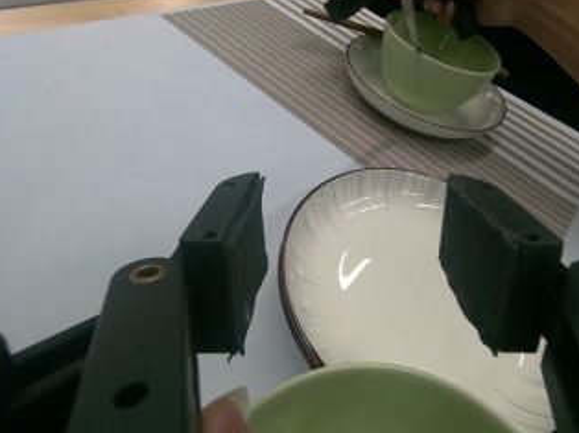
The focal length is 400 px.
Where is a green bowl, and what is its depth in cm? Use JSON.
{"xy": [437, 78], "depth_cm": 36.5}
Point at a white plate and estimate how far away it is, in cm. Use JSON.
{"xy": [476, 117], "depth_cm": 41.7}
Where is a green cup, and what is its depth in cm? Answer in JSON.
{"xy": [384, 398], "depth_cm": 13.3}
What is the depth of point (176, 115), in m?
0.324
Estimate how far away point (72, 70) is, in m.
0.326
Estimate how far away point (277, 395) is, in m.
0.117
